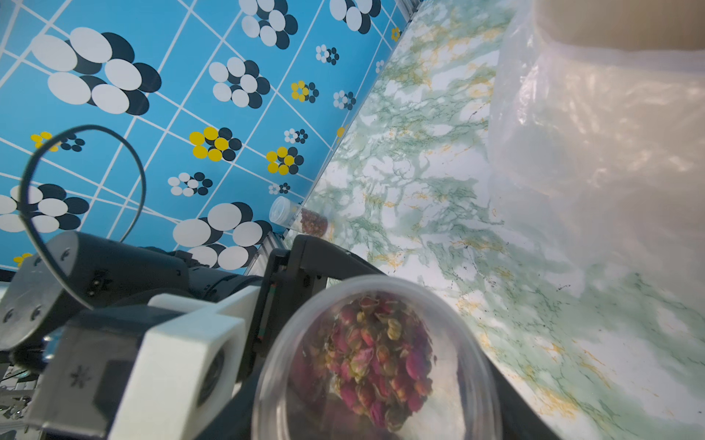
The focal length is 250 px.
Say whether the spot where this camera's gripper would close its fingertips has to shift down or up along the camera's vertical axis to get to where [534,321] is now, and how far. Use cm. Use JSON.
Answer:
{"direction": "down", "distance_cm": 6.4}

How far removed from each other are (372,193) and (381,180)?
30mm

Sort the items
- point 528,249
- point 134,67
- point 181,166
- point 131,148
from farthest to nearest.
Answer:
point 181,166 > point 131,148 > point 134,67 > point 528,249

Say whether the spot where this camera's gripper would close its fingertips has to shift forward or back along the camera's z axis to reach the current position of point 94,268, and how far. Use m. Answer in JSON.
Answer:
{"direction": "forward", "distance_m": 0.035}

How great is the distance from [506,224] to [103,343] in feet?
1.240

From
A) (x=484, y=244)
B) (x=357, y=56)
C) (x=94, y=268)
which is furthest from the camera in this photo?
(x=357, y=56)

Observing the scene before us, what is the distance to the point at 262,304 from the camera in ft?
0.489

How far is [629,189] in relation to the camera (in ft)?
0.306

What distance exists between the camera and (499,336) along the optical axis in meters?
0.300

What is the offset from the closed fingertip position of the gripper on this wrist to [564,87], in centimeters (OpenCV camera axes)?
(7.9, -9.9, 0.3)

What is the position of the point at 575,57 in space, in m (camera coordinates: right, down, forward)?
(0.080, -0.057, 0.094)

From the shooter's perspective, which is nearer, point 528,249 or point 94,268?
point 94,268

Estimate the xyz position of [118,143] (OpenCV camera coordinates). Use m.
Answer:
(-0.481, -0.130, 0.476)

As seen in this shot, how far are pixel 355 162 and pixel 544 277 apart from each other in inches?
16.27

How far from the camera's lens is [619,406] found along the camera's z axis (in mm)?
229

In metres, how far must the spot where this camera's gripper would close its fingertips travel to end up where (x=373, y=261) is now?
0.358

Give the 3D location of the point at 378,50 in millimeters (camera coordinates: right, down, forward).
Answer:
(34, -427, 680)

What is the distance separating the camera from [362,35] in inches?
25.21

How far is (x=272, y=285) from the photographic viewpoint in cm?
15.5

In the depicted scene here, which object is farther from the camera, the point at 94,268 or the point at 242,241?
the point at 242,241

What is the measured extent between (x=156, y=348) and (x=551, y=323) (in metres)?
0.347

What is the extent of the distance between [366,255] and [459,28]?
47.9 centimetres

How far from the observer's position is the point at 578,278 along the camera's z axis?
0.275 m

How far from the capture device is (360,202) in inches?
20.56

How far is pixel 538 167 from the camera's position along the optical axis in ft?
0.412

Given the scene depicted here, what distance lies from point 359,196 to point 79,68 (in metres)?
0.520

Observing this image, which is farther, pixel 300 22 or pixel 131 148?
pixel 300 22
